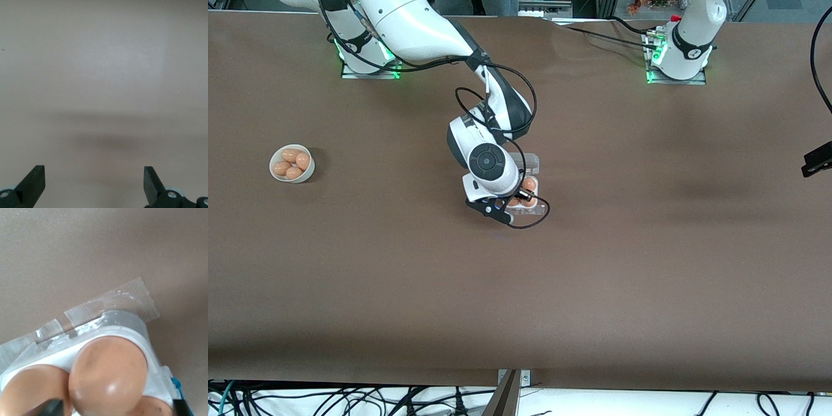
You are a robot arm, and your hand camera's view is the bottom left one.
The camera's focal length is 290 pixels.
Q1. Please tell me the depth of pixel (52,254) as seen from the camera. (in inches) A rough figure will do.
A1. 7 in

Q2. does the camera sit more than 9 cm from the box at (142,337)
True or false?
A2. True

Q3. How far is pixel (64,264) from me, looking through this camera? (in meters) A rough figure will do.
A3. 0.19 m

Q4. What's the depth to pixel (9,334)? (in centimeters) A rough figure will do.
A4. 21 cm

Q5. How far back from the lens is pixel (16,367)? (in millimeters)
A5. 182 mm

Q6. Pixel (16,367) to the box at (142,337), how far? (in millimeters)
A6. 79 mm

